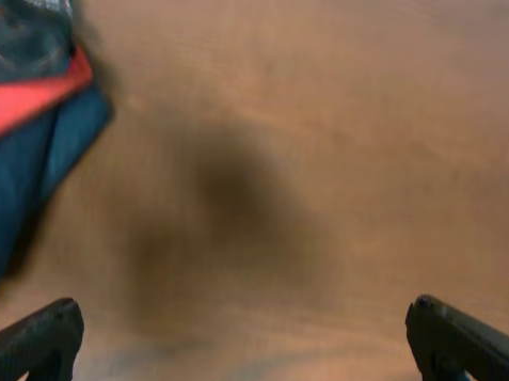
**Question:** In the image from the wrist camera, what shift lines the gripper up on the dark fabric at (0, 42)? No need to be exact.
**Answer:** left: 5 inches / up: 3 inches

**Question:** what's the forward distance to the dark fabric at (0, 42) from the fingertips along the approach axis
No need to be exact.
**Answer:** 5 inches

